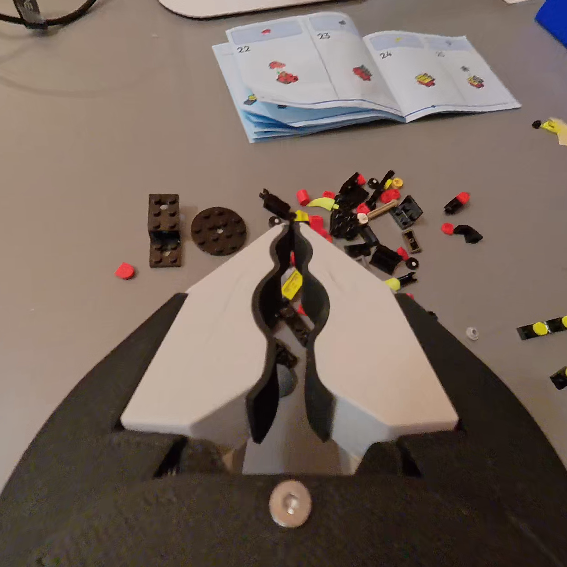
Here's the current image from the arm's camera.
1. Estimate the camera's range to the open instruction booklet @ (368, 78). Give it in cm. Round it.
Approximately 26cm.
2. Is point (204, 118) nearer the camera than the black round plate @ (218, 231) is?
Nope.
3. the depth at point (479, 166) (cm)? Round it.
Approximately 28cm.
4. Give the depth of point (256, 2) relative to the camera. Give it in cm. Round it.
Approximately 30cm.
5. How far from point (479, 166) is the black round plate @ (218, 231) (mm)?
Approximately 218mm.
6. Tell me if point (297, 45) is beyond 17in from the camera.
Nope.
